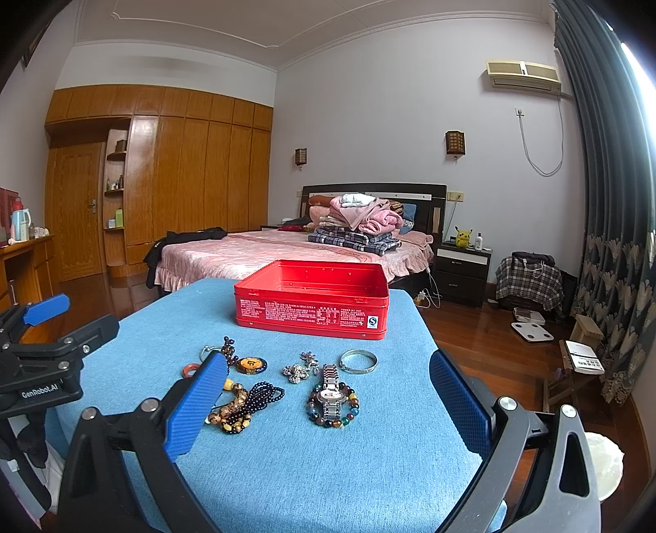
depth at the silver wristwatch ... 225 millimeters
